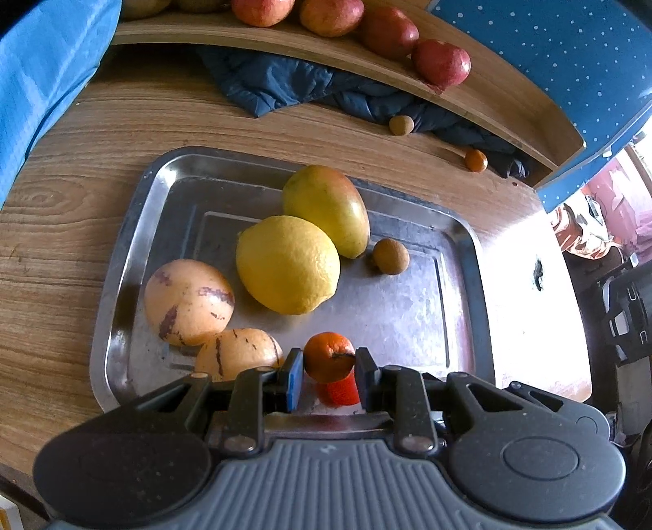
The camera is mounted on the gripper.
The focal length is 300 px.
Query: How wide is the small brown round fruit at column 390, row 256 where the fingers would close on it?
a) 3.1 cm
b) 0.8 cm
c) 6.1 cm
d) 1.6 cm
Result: a
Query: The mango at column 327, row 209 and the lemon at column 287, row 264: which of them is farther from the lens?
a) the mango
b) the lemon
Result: a
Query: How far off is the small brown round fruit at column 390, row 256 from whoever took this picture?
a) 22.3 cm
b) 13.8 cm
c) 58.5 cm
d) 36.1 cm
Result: a
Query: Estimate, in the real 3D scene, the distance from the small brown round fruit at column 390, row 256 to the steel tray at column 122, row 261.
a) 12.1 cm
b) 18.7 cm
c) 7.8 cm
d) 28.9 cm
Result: b
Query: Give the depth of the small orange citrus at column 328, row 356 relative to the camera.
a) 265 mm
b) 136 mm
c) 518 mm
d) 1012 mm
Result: b
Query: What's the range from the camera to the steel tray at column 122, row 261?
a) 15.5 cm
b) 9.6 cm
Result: a
